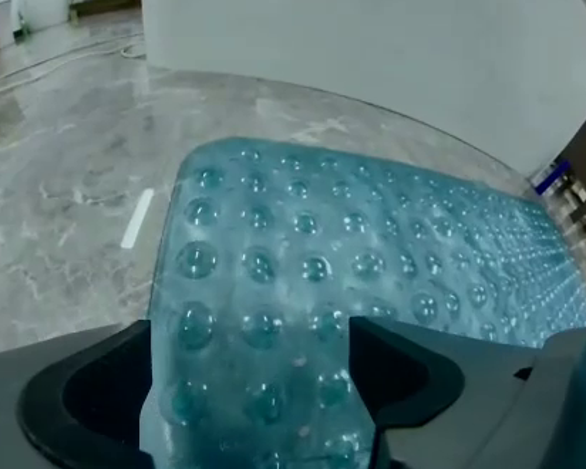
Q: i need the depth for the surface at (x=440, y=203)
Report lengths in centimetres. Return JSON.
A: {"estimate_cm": 26.0}
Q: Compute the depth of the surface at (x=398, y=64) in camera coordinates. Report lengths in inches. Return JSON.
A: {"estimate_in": 13.8}
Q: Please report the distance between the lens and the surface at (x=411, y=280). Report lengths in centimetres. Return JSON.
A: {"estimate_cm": 18.2}
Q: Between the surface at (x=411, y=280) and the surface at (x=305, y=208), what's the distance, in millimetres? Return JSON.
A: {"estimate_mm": 113}
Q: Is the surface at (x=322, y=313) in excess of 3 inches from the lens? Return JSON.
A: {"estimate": true}
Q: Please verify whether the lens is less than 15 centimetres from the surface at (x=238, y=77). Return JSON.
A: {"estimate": false}
